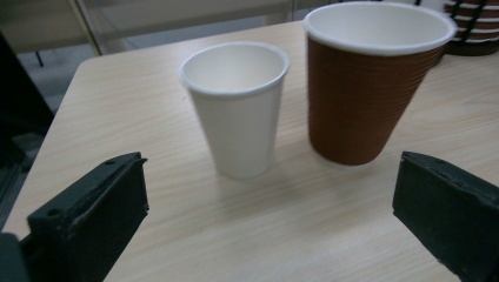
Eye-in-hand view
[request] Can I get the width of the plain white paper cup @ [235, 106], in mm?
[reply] around 62 millimeters
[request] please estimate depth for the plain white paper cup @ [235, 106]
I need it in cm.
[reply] around 15.7 centimeters
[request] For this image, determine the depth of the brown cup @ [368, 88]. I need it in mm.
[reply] around 159 millimeters
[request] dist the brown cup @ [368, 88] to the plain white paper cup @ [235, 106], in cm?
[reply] around 8.4 centimeters
